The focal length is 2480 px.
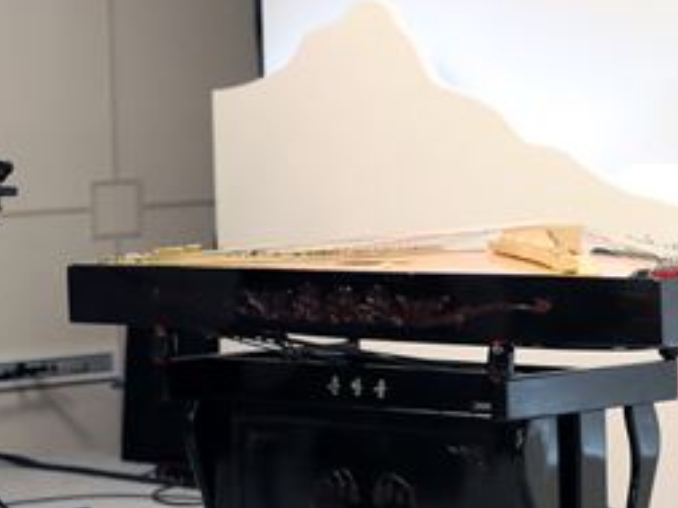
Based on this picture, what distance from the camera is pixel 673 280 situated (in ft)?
11.9

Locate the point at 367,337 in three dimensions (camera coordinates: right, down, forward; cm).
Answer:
(4, 13, 386)

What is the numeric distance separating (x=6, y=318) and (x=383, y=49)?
1.91 meters

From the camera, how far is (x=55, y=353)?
23.9ft

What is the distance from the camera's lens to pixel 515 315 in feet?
12.2

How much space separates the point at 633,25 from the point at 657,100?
0.57ft

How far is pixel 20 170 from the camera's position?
7.20m

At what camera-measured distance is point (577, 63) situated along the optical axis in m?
5.45

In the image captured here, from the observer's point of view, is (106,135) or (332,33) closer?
(332,33)

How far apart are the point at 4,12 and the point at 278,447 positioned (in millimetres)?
3324

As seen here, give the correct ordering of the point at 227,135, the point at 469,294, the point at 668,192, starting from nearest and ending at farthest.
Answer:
1. the point at 469,294
2. the point at 668,192
3. the point at 227,135

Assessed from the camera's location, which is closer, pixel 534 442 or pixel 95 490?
pixel 534 442

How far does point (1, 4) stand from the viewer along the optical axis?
721cm

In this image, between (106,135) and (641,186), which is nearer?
(641,186)

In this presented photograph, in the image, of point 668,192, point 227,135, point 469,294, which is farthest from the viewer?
point 227,135

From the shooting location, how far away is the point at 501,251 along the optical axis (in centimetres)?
394

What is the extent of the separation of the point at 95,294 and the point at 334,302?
0.52 meters

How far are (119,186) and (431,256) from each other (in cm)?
343

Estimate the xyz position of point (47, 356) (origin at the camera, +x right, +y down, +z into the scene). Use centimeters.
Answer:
(-86, 30, 726)

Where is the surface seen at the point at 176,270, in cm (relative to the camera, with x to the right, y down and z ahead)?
(-27, 3, 405)

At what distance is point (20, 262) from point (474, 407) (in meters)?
3.53

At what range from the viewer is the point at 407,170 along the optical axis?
573 centimetres

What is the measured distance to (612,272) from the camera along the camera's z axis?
367 centimetres
